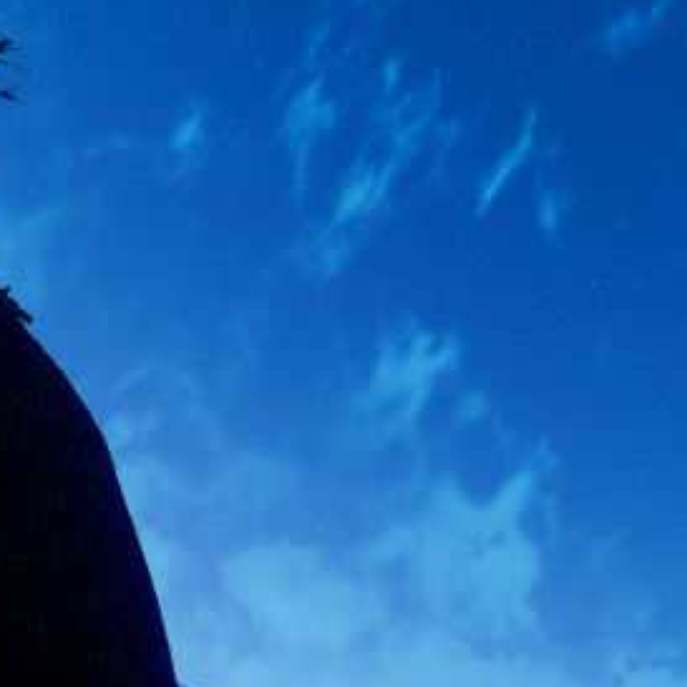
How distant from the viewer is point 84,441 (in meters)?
14.7

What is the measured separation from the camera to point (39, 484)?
13153 mm

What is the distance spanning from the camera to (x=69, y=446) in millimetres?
14237

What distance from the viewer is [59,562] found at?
12.5 m

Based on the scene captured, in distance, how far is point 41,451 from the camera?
13.6 meters

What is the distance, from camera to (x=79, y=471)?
14.1 m

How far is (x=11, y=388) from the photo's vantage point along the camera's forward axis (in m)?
14.1

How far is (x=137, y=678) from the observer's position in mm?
12208

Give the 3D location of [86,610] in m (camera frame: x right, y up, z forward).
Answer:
(-4.31, -4.44, 12.52)

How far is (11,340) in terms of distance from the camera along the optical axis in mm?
15066

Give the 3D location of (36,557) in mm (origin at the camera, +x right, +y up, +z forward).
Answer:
(-4965, -3441, 12182)

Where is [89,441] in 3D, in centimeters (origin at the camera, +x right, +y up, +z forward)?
(-485, -191, 1482)
